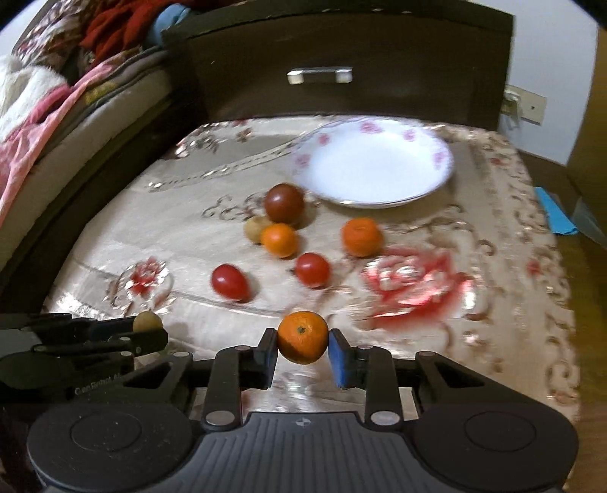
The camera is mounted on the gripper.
Point to a dark reddish-brown tomato, then give the depth in millimetres. Answer "unknown" if you can't see it. (285, 203), 254 mm
Where in the image do you see the floral tablecloth, and how far from the camera (in millimetres)? Answer "unknown" if you can't see it. (436, 235), 239 mm
Find a white plate. Give the pixel, then the depth in millimetres. Answer "unknown" if you can't see it. (374, 171), 300 mm
Do you have the pale little fruit in sight? Yes or no? Yes
